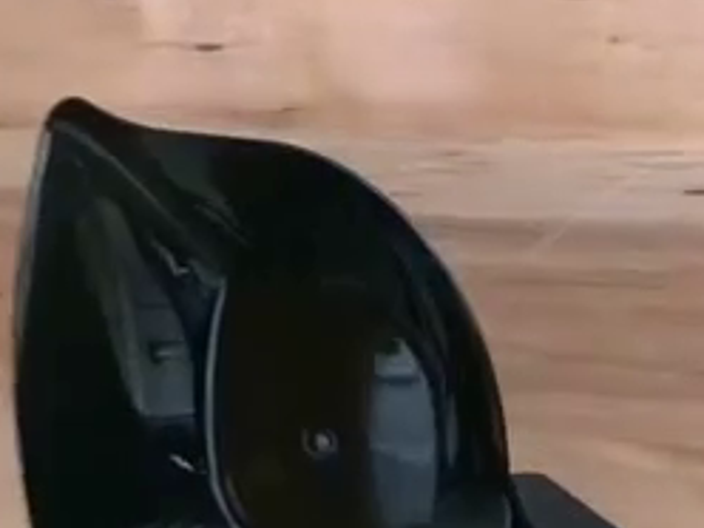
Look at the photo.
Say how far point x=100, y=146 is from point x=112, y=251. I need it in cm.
1.5 centimeters
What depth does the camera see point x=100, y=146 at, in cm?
14.0 centimeters
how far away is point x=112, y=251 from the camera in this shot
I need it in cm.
13.9 centimeters
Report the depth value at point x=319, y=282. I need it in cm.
12.7 centimeters
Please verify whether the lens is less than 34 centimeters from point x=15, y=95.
Yes
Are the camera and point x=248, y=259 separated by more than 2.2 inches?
Yes
